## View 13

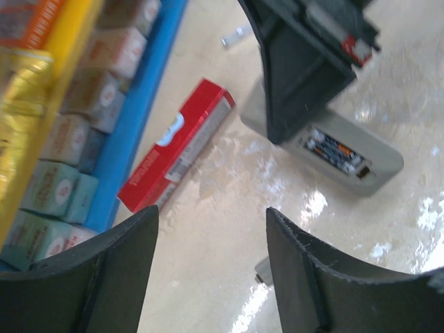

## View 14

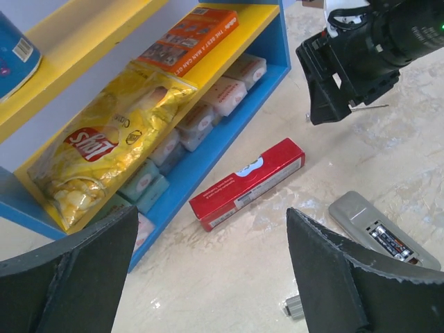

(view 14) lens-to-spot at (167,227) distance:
44.8 cm.
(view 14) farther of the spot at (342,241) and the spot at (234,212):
The spot at (234,212).
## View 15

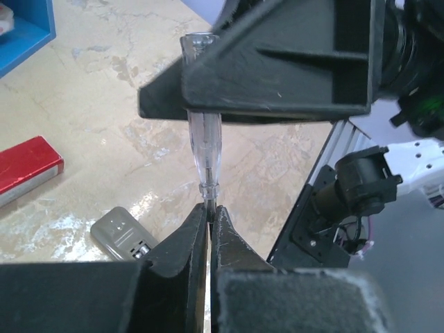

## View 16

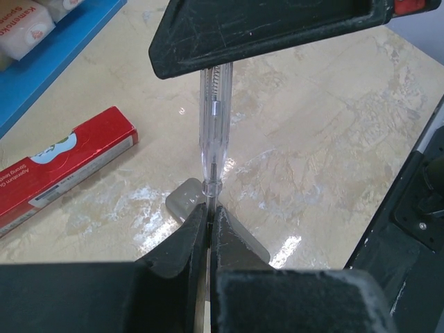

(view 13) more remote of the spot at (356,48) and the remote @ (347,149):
The remote @ (347,149).
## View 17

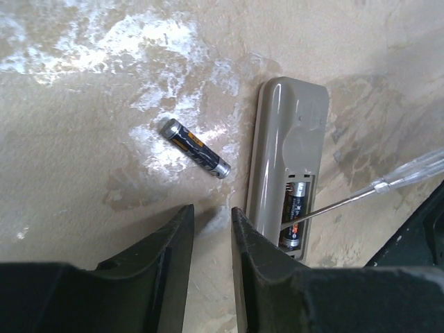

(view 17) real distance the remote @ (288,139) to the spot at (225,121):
3.7 cm.
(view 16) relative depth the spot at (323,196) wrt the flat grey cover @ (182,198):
5.1 cm.
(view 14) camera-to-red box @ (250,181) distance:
39.5 cm.
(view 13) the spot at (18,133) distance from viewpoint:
25.3 cm.
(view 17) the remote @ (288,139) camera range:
15.2 cm.
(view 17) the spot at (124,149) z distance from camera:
12.9 cm.
